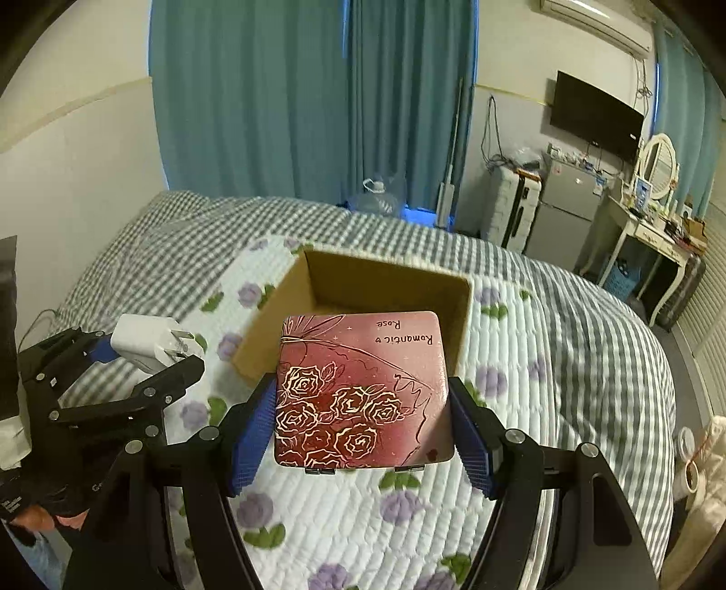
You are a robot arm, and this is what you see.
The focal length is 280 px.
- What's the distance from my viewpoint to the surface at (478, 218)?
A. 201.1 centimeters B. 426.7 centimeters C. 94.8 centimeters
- A
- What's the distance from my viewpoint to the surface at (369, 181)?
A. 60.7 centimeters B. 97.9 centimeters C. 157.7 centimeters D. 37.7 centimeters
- C
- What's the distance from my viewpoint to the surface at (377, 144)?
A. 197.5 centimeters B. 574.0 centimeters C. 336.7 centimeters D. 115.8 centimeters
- A
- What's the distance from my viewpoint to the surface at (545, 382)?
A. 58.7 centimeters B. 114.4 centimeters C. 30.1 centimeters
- C
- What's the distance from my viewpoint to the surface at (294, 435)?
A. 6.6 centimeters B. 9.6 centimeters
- B
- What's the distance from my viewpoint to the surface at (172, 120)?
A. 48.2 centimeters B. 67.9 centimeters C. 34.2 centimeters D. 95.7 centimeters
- B
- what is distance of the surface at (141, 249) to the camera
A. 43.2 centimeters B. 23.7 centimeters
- A
